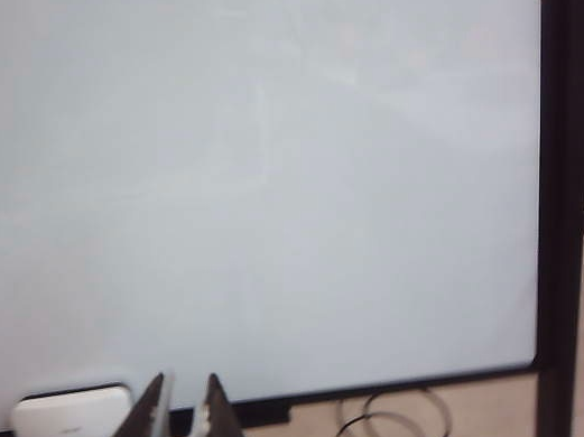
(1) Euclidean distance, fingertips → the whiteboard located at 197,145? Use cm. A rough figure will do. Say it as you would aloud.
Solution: Forty-one centimetres.
